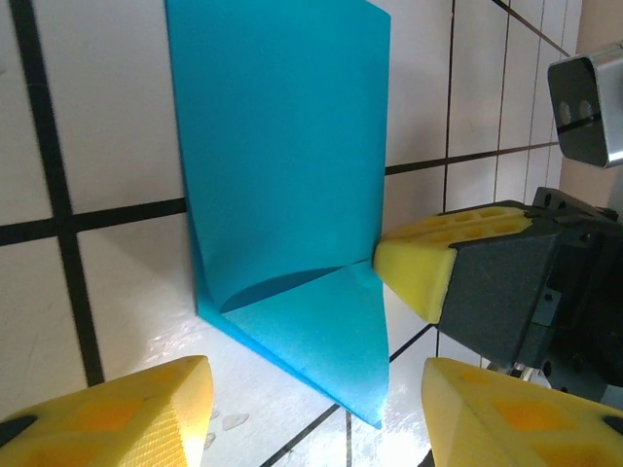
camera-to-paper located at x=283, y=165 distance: 0.127 m
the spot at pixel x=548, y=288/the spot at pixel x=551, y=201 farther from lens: the spot at pixel x=551, y=201
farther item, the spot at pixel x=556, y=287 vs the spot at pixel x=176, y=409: the spot at pixel x=556, y=287
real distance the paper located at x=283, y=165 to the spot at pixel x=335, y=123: 0.031 m
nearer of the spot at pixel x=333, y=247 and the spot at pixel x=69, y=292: the spot at pixel x=69, y=292
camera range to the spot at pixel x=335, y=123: 0.144 m
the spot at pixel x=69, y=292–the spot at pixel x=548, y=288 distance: 0.156 m
